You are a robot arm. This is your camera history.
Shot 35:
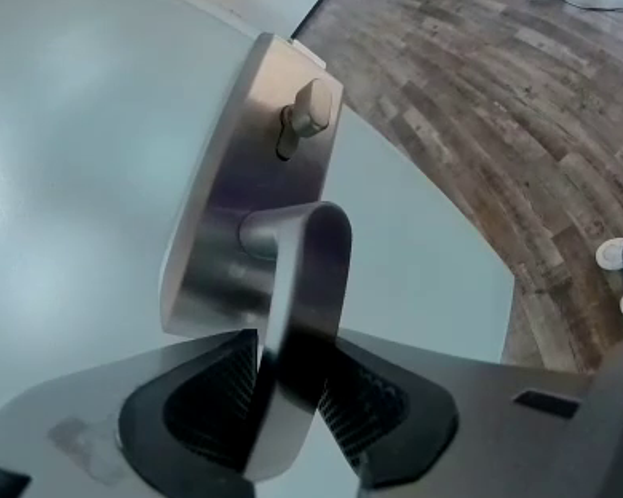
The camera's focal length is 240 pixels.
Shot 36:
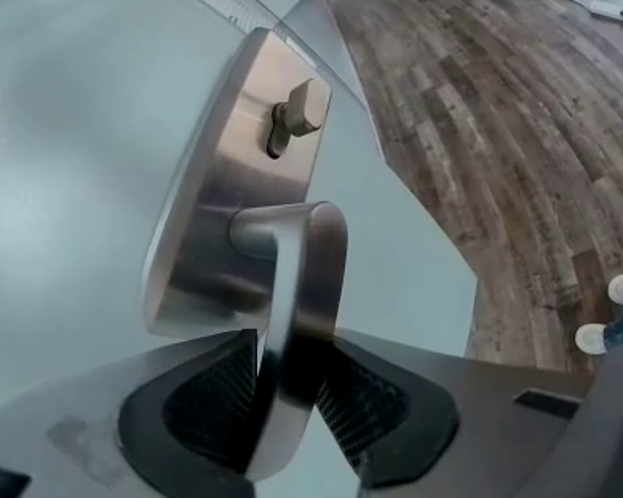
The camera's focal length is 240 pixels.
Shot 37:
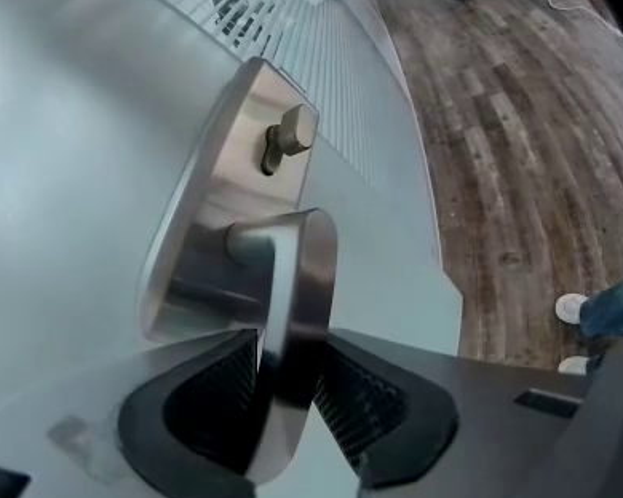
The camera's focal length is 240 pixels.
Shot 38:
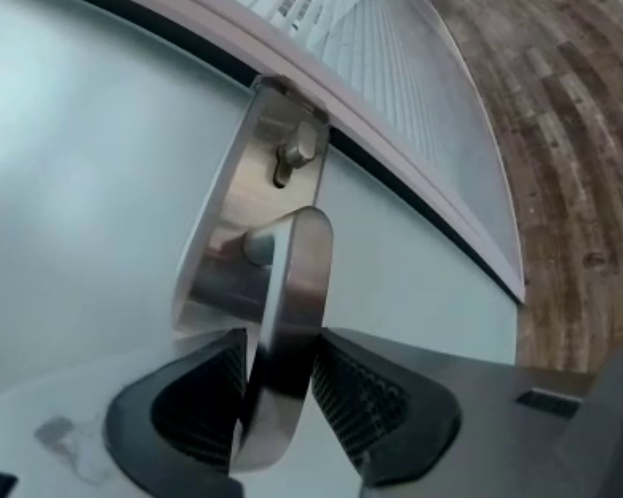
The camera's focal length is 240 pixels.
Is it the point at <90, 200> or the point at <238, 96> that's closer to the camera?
point at <90, 200>
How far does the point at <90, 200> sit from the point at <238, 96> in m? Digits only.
0.13
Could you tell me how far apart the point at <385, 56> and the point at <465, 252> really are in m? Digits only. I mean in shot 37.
1.12
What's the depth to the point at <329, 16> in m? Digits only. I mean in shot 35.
2.53
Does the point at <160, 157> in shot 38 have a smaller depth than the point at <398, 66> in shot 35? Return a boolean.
true
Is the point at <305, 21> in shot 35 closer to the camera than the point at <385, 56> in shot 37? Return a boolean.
false
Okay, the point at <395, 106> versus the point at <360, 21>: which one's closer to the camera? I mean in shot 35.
point at <395, 106>
